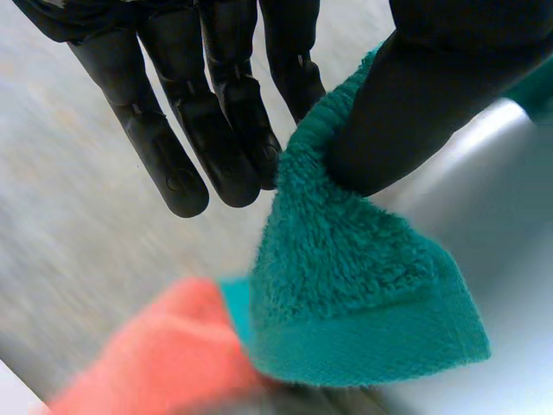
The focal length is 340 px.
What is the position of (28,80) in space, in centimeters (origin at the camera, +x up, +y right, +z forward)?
(18.7, -35.9, 48.3)

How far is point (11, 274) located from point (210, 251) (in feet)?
0.902

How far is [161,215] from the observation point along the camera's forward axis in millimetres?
520

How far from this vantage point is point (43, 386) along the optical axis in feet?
1.553

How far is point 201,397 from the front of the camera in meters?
0.225

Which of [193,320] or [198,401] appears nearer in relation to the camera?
[198,401]

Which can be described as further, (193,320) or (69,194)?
(69,194)

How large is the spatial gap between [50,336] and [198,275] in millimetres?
220

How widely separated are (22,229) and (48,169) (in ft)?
0.299

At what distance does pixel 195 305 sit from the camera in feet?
0.980

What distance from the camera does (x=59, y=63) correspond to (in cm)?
49.4

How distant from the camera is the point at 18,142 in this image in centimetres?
47.8

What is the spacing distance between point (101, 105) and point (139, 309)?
1.019 ft

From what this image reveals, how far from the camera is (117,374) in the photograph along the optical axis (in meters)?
0.252

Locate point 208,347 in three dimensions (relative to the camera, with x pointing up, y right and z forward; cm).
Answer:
(-10.3, -5.2, 25.5)

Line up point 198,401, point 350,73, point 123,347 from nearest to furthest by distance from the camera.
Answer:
point 198,401
point 123,347
point 350,73

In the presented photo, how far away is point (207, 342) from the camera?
0.846 feet

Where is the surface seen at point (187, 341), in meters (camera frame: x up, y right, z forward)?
(-0.101, -0.069, 0.261)

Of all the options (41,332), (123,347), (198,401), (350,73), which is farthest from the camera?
(350,73)

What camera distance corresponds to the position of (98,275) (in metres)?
0.496

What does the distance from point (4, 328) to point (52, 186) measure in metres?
0.206

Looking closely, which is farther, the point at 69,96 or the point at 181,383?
the point at 69,96

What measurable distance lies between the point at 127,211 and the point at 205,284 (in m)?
0.252
